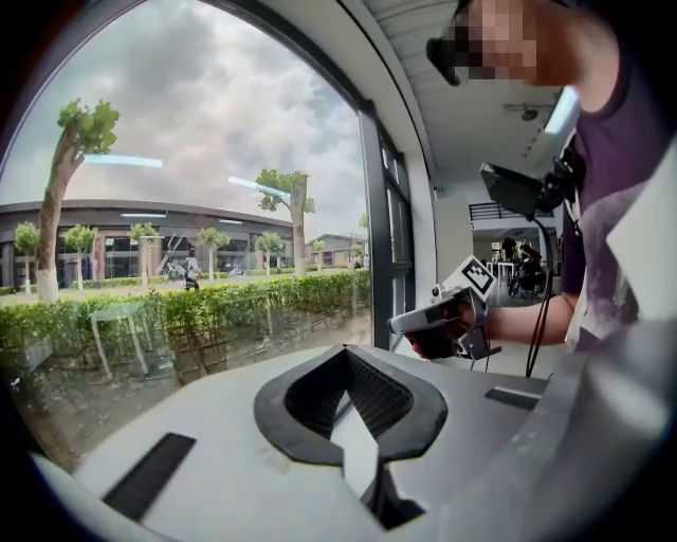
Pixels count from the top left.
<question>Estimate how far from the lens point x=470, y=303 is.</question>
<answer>Around 18.8 centimeters.</answer>
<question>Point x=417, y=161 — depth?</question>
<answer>The depth is 156.9 centimeters.</answer>
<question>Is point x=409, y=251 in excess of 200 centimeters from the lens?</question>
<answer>No</answer>
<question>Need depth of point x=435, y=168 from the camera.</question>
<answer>Looks like 218.5 centimeters.</answer>
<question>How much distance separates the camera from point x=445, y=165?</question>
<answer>Close to 211.1 centimeters.</answer>
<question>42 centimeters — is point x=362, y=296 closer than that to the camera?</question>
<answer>No</answer>
